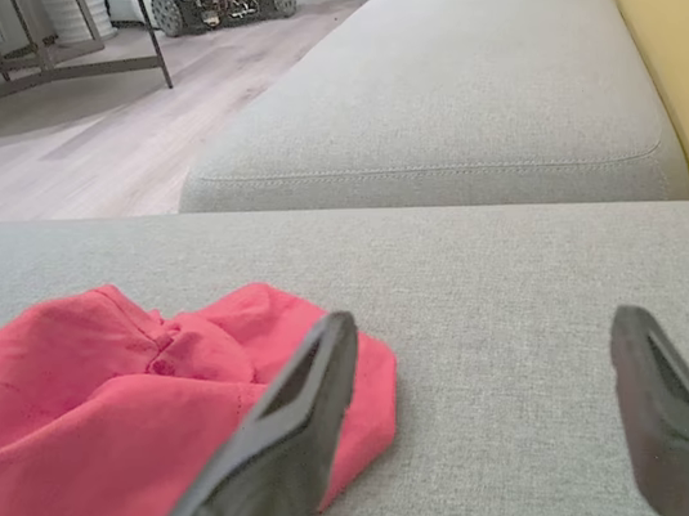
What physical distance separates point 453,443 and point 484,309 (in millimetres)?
93

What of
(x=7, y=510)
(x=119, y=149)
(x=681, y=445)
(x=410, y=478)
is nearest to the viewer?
(x=681, y=445)

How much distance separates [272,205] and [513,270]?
0.38 metres

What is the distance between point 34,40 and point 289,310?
302.5cm

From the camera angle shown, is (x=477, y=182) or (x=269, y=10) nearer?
(x=477, y=182)

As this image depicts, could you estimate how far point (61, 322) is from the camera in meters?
0.25

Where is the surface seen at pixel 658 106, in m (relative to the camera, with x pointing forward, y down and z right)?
(0.691, -0.180, 0.364)

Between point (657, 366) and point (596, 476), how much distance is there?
0.17 metres

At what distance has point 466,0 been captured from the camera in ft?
3.76

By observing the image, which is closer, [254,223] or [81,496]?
[81,496]

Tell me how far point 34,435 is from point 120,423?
0.03 metres

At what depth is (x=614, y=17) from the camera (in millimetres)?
1036

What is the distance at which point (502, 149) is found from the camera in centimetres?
63.0

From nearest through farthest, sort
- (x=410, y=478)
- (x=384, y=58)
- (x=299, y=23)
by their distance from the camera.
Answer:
(x=410, y=478) < (x=384, y=58) < (x=299, y=23)

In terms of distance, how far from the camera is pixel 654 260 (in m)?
0.35

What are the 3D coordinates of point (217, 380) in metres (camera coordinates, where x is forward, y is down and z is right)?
(0.263, 0.048, -0.049)

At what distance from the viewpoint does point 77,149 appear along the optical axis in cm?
201.9

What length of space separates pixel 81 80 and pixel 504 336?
282.4cm

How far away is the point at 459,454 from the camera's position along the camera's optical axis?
0.26 metres

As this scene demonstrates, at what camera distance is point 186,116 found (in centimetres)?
213.3

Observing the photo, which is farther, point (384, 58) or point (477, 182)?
point (384, 58)

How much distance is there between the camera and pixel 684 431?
0.07 metres

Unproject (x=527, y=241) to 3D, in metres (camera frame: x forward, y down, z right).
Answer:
(0.402, -0.011, 0.119)
